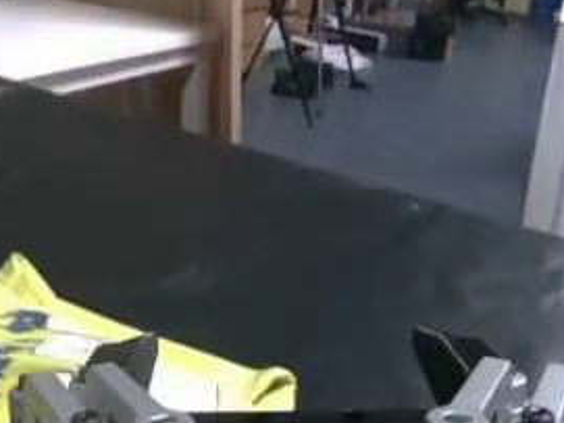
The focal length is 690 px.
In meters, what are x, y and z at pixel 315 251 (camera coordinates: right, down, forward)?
(0.024, 0.029, 0.510)

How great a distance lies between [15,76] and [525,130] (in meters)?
3.15

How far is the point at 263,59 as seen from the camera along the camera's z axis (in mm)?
4713

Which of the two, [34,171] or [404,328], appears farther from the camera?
[34,171]

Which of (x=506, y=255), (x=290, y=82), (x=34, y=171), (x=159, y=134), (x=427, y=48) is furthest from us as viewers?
(x=427, y=48)

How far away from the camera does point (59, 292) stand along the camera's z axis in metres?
0.43

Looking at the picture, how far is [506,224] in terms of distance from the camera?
1.891ft

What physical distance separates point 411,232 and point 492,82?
4299 mm

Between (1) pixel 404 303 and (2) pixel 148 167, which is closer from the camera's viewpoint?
(1) pixel 404 303

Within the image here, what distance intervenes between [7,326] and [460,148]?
311.8 centimetres

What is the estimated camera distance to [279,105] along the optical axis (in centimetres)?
376.9

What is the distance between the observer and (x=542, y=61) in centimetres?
523.0

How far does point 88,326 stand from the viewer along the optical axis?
373 mm

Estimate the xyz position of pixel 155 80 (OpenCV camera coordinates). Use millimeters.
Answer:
(-266, -273, 1410)

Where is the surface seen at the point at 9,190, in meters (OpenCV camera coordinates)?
(-0.231, -0.018, 0.569)

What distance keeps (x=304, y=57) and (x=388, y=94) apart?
66.3 centimetres

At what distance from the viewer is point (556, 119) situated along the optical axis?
1143 millimetres

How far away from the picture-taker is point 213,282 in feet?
1.51

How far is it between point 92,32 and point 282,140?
2022 millimetres

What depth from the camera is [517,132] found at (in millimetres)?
3585

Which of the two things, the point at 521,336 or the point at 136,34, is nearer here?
the point at 521,336

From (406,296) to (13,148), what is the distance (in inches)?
16.22

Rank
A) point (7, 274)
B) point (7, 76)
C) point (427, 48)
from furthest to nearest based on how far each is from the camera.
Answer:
point (427, 48) > point (7, 76) > point (7, 274)
